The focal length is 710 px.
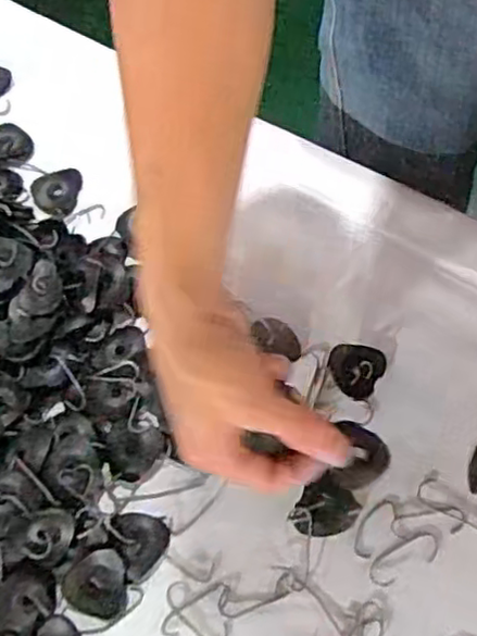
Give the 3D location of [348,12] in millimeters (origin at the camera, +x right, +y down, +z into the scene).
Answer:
(72, -205, 446)

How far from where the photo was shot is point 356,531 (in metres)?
0.425

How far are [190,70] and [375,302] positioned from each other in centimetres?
20.8

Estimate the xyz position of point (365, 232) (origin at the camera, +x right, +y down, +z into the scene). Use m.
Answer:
(0.088, -0.061, 0.481)

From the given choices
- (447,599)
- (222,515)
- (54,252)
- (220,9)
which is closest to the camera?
(220,9)

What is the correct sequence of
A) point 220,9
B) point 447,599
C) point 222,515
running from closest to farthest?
point 220,9 < point 447,599 < point 222,515

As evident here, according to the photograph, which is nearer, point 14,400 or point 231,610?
point 231,610

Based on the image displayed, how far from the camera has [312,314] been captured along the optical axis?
474 mm

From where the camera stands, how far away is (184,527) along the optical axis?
45.0 centimetres

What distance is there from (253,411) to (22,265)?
0.745ft

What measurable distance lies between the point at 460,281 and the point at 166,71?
0.237 meters

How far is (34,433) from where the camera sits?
0.473m

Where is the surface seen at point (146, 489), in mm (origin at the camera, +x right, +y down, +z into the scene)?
(-50, 98, 462)

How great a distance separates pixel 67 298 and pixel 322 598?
24.0 cm

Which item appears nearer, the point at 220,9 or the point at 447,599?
the point at 220,9

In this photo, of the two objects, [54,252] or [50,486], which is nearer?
[50,486]

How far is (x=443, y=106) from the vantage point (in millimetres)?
435

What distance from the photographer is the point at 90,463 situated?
466 millimetres

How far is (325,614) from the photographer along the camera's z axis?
1.364 ft

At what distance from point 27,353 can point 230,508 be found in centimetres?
16.2

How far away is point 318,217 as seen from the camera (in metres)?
0.492

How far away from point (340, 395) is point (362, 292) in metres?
0.069

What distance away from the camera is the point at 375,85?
47.9 centimetres
